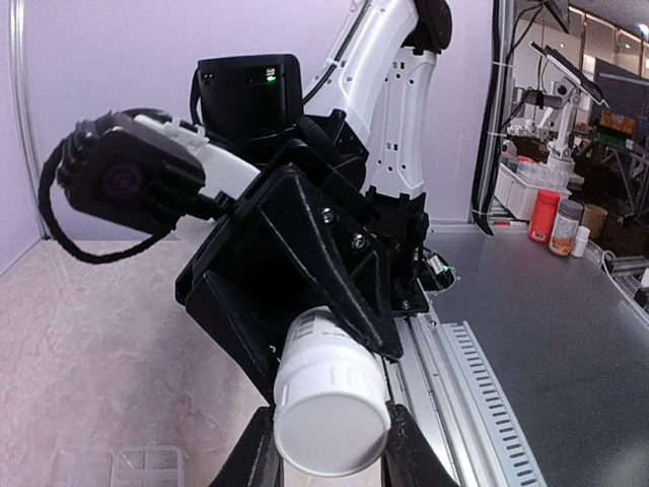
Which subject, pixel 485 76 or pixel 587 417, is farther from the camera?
pixel 485 76

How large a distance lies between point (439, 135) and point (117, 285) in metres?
0.656

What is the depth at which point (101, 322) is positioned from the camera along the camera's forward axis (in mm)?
435

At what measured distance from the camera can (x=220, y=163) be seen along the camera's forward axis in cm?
15.5

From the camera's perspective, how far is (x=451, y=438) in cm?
30.2

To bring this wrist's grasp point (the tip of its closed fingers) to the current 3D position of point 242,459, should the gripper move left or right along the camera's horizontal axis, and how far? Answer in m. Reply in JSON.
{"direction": "left", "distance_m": 0.019}

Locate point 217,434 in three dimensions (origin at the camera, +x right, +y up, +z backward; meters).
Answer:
(-0.105, -0.185, -0.305)

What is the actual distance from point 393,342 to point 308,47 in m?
0.616

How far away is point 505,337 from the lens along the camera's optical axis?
42.9cm

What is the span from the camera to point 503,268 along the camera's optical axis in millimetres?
587

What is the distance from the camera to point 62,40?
1.702 ft

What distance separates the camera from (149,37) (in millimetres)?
547

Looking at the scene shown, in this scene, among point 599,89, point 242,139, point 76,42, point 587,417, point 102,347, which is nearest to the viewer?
point 242,139

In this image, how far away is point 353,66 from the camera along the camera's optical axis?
278mm

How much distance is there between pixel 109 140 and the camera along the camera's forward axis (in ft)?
0.318

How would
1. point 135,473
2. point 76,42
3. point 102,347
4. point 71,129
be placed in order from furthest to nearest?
point 71,129, point 76,42, point 102,347, point 135,473

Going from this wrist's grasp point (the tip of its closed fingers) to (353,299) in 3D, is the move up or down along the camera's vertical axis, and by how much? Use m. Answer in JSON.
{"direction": "up", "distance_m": 0.034}

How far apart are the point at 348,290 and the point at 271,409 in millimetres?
43

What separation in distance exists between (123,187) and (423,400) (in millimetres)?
349

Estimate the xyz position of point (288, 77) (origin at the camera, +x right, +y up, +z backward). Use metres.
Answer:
(-0.022, 0.099, -0.198)

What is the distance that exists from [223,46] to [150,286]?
0.442m

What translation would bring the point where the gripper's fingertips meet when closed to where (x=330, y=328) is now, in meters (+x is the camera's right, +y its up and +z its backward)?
(0.000, 0.025, -0.012)

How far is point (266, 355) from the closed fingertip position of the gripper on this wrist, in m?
0.037

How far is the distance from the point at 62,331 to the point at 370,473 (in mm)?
444

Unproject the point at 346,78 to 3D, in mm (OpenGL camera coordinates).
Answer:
(17, 138, -277)

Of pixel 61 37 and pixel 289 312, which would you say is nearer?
pixel 289 312

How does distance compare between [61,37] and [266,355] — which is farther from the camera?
[61,37]
